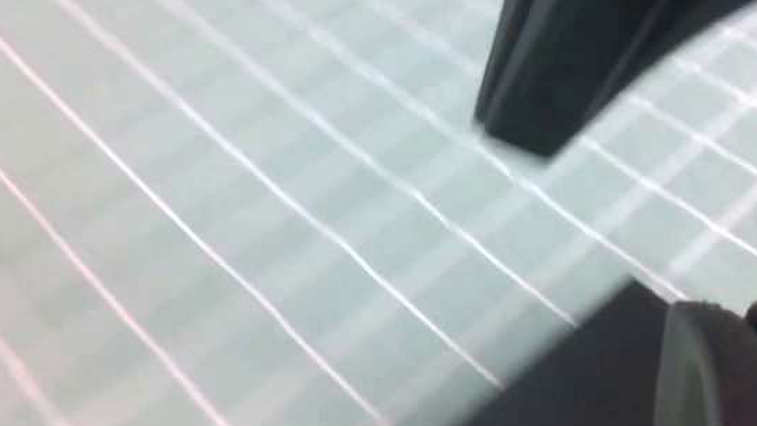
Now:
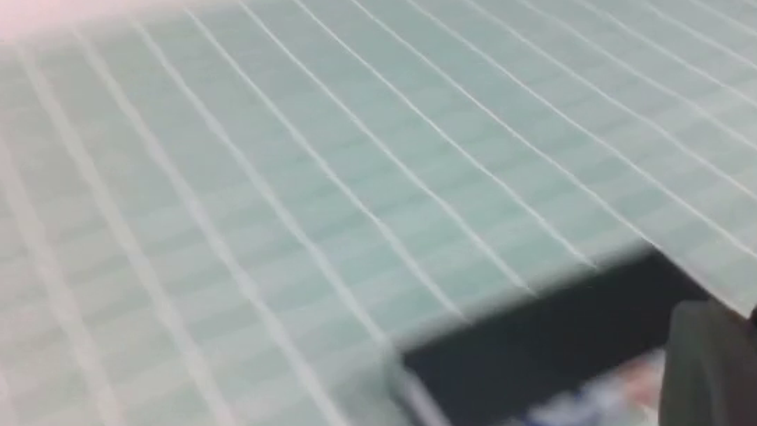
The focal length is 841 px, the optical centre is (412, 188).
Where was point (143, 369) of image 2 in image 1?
out of view
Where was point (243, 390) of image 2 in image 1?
out of view
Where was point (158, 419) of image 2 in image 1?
out of view
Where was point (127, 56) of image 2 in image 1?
out of view
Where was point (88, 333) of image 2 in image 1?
out of view
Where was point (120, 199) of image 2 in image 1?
out of view
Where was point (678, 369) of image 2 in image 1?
on the gripper
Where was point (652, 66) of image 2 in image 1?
hidden
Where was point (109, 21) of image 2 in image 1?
out of view
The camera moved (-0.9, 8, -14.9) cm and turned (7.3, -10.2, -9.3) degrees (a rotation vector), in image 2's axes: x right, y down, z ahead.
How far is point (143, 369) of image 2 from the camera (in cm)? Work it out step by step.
Match in image 1: out of view, so can't triangulate
Estimated depth: about 41.5 cm
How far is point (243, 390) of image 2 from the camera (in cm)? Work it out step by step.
Match in image 1: out of view, so can't triangulate
Estimated depth: about 40.1 cm
